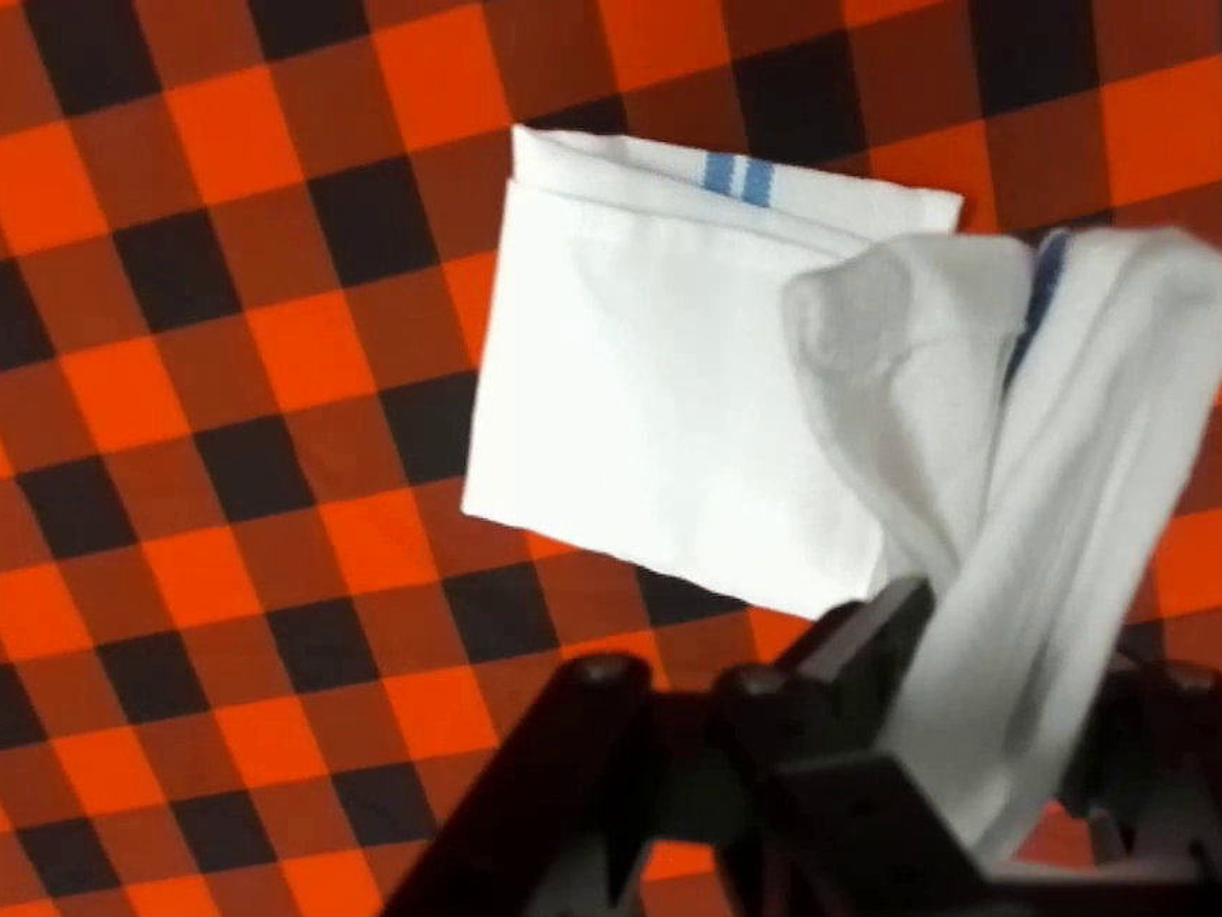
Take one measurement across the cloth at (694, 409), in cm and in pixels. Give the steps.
Real span ≈ 16.4 cm
Edge pixels: (666, 574), (738, 158)
Span in the image = √((738 - 666)² + (574 - 158)²) = 422 px
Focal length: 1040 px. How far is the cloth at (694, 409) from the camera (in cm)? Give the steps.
Depth = focal length · real span / span in the image = 1040 · 16.4 / 422 = 40.4 cm
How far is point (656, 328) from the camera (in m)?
0.392
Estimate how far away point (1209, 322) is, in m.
0.150
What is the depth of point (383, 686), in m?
0.456
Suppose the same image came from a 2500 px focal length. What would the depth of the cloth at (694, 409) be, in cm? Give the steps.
Depth = focal length · real span / span in the image = 2500 · 16.4 / 422 = 97.2 cm
